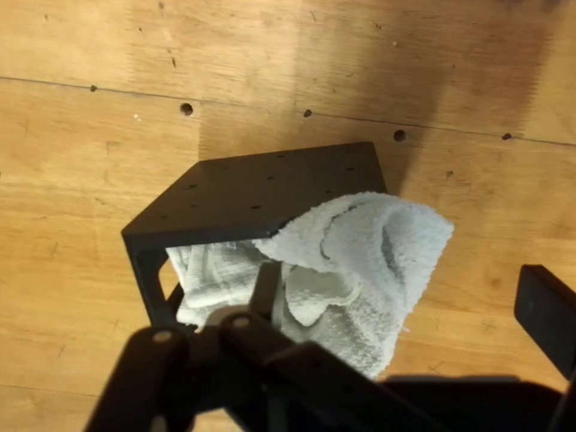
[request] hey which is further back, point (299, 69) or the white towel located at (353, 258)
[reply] point (299, 69)
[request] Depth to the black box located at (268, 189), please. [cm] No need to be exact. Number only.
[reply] 26
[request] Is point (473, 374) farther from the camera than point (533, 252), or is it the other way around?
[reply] point (473, 374)
